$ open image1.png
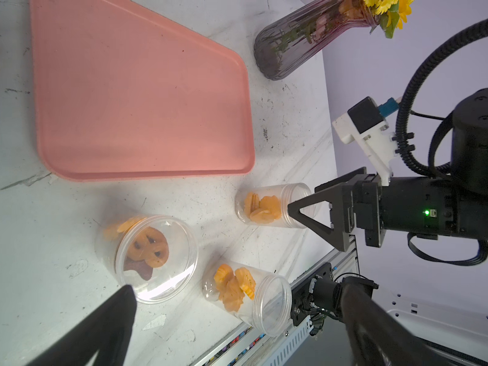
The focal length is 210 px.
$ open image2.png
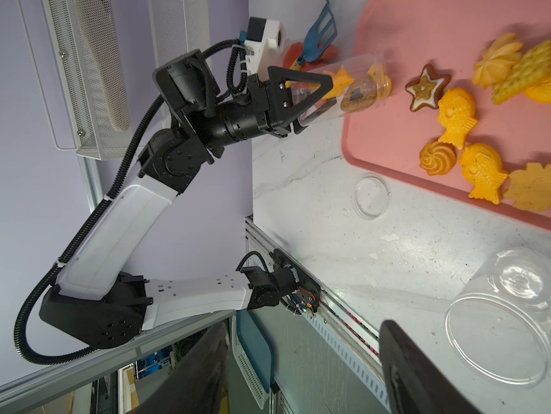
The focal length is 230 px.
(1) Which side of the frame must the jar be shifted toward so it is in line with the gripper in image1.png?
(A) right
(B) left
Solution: B
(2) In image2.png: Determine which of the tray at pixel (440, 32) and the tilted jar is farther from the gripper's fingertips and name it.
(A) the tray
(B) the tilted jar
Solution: A
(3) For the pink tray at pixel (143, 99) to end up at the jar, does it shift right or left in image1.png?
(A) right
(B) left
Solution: A
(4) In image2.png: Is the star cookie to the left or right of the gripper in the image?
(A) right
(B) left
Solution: A
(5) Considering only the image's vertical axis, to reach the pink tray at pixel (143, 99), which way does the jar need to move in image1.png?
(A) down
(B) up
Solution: B
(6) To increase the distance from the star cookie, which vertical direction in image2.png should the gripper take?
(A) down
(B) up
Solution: A
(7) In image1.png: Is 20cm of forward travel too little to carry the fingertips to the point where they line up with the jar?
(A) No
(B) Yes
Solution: A
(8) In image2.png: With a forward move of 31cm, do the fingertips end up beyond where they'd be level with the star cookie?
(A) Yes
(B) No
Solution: A
